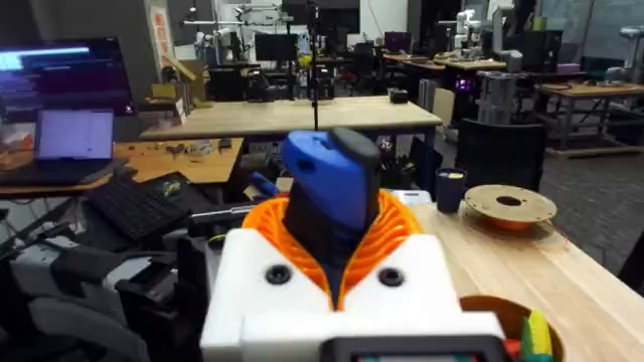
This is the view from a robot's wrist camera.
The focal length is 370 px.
Input: what is distance of the spot at [517, 255] to the camera
Answer in m.
Output: 0.79 m.
Input: Guess how far the spot at [263, 132] is from the lens. Answer in m.
Output: 2.45 m.
Input: Camera-to-lit laptop screen seen at [75, 136] range, in m?
Output: 1.79 m.
Input: Could you estimate how far the spot at [570, 328] is from the camera, in m?
Output: 0.60 m.
Input: what is the distance from camera to the spot at [234, 67] minus the distance to the spot at [511, 200]
Answer in m.
Output: 2.73 m.
Input: Which has the larger depth value, the spot at [367, 43] or the spot at [233, 110]?
Output: The spot at [367, 43].
Input: Estimate how far the lit laptop screen seen at [75, 136] lies from the spot at [263, 132] in the physical scene. Answer in m.
Output: 1.04 m.
